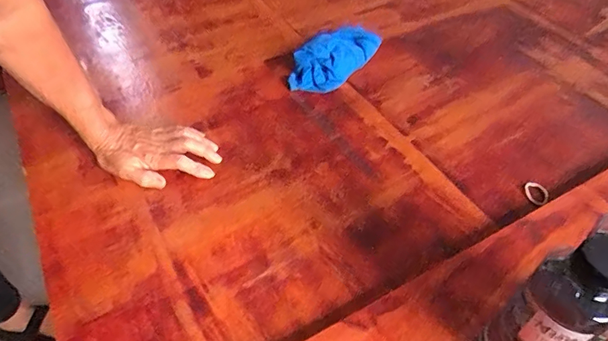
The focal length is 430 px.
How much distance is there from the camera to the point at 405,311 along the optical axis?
41.4cm

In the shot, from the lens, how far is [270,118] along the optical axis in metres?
0.61

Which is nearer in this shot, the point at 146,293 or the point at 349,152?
the point at 146,293

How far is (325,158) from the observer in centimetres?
57.4

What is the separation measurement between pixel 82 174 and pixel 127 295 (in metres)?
0.18

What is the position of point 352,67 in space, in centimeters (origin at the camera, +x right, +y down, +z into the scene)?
(7.9, -16.6, 69.7)

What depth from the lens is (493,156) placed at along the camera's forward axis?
1.929 ft

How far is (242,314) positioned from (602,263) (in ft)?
1.00

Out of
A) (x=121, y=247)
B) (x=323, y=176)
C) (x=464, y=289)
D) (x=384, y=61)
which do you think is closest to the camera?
(x=464, y=289)

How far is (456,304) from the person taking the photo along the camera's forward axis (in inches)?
16.38

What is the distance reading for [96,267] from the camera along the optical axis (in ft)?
1.49

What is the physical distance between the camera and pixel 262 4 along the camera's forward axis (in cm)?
85.7

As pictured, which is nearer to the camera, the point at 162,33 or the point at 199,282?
the point at 199,282

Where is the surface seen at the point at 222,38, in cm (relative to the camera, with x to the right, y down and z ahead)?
(-14.8, -24.1, 78.6)

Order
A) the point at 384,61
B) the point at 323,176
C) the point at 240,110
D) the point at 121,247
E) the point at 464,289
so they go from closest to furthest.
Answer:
the point at 464,289 < the point at 121,247 < the point at 323,176 < the point at 240,110 < the point at 384,61

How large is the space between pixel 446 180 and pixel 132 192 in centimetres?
39.2

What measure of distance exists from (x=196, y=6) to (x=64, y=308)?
65.1 centimetres

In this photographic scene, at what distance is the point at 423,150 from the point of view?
0.59 meters

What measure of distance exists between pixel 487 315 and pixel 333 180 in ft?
0.77

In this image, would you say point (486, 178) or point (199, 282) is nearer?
point (199, 282)

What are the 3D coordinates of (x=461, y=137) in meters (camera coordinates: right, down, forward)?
(0.223, -0.047, 0.609)

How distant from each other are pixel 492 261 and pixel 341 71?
36.8cm

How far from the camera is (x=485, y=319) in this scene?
1.307 ft
